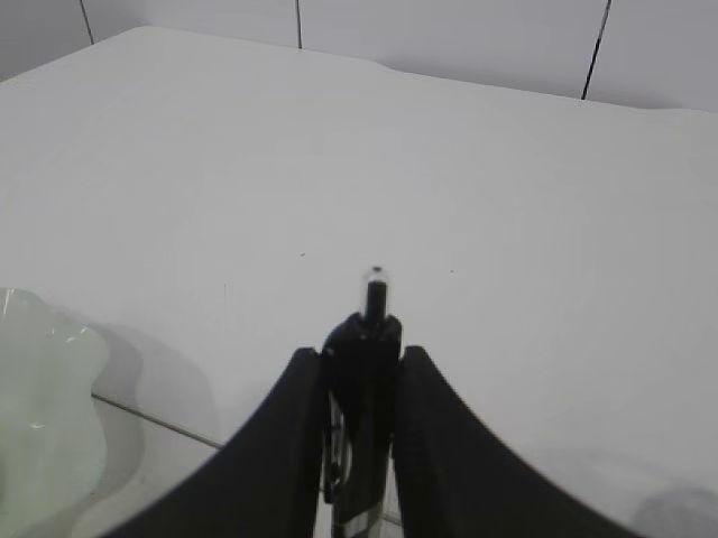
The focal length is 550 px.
What's the distance to the black pen at (376, 296) from the camera position?
A) 0.154 m B) 0.076 m C) 0.220 m D) 0.108 m
Answer: D)
Could you check which is nearer to the camera, point (542, 192) or point (684, 352)?
A) point (684, 352) B) point (542, 192)
Answer: A)
Work out how far point (166, 370) is from the camera's viewpoint.
A) 0.747 m B) 0.163 m C) 0.349 m D) 0.076 m
Answer: C)
i need the depth for point (578, 464)
A) 0.297 m B) 0.100 m C) 0.173 m D) 0.058 m
Answer: A)
Give me the range from the camera to point (698, 321).
A) 0.777 m B) 1.580 m C) 0.382 m
Answer: C)
